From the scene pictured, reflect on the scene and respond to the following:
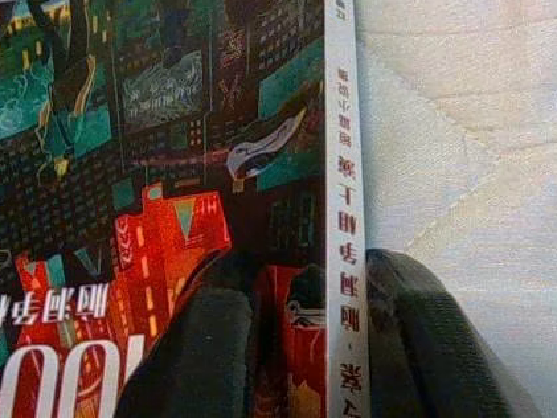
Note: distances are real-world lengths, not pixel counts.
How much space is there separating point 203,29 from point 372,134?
0.180 ft

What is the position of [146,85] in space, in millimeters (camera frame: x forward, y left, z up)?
(145, 36, 33)

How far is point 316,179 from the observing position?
108 millimetres

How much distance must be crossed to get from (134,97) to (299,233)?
2.69 inches

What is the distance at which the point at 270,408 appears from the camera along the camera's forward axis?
0.300ft

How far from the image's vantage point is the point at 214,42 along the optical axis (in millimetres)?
141

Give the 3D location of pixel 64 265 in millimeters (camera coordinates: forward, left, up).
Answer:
(132, 53, -14)

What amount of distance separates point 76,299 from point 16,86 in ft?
0.258

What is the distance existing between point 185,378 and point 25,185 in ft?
0.346

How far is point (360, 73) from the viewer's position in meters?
0.138

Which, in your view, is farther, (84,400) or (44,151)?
(44,151)

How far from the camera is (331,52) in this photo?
122 mm

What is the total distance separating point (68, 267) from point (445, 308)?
94 millimetres

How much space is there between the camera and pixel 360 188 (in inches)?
4.40

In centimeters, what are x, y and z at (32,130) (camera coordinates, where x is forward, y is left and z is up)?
(15.5, 7.1, 2.3)

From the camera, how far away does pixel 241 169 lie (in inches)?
4.78

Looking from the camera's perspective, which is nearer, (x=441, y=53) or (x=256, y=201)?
(x=256, y=201)

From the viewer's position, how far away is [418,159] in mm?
128

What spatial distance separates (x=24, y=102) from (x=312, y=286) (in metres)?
0.115

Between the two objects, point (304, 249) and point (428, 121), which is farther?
point (428, 121)

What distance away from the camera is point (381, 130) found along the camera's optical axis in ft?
0.430
